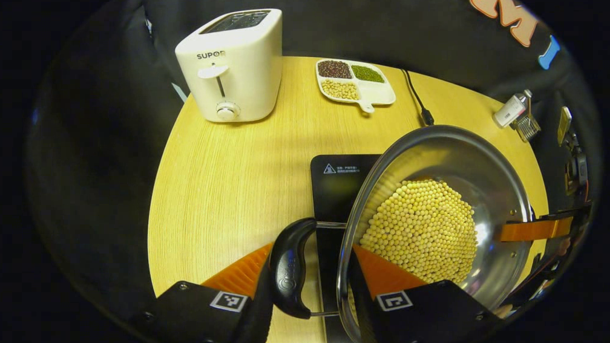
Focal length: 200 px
The distance separating the black induction cooktop seen at (339, 176) and the white toaster seen at (232, 65) is roughly 19.5 centimetres.
The distance separating the round wooden table seen at (227, 179) and pixel (243, 55) is roughly 17.7 centimetres.
The distance separating pixel (188, 117) and pixel (400, 46) is roughly 49.1 centimetres.
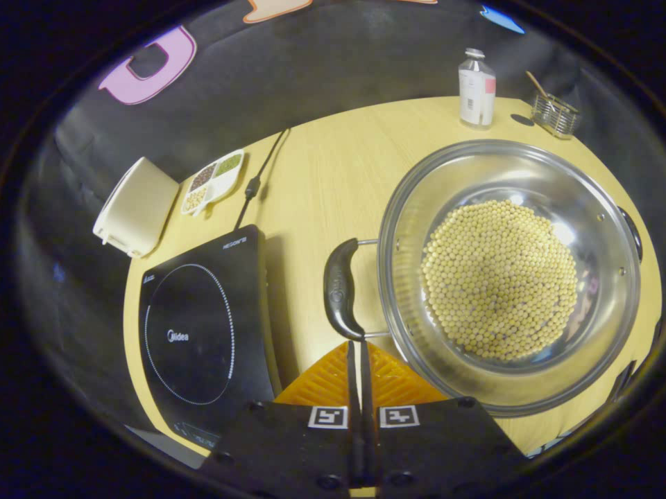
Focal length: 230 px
The distance separating the black induction cooktop seen at (204, 333) and pixel (449, 114) is roughly 55.7 centimetres.
The distance separating pixel (381, 211) and pixel (431, 141) is roughly 17.7 centimetres.
The distance separating pixel (168, 309) and pixel (487, 166) is roughly 42.2 centimetres.
